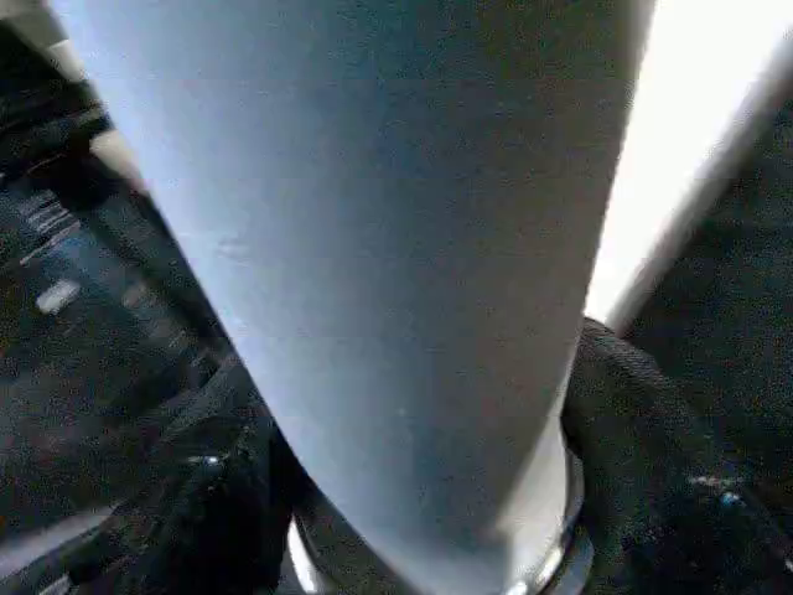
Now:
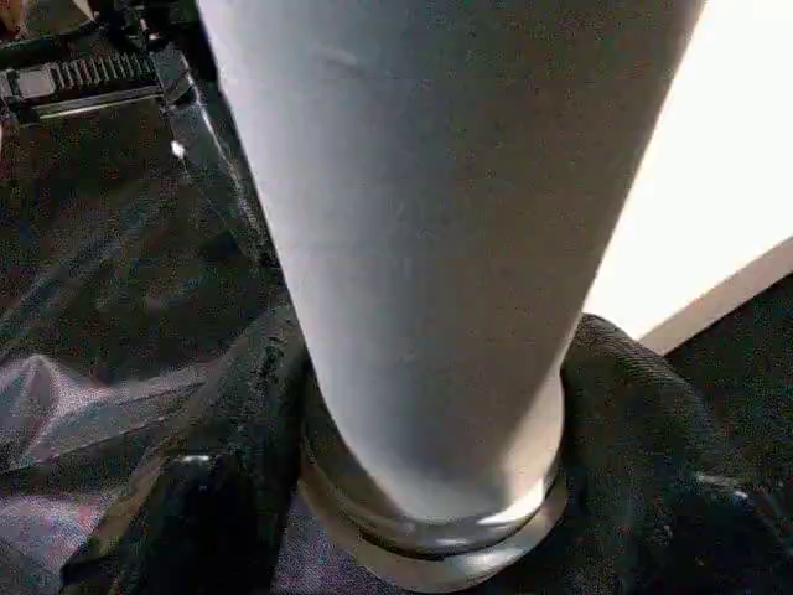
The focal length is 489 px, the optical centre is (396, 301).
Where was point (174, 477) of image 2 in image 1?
on the gripper
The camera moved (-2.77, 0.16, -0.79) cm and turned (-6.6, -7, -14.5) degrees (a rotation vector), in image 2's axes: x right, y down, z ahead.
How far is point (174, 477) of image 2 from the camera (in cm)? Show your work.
Match in image 1: it moves with the camera, so can't triangulate
Estimated depth: about 6.1 cm
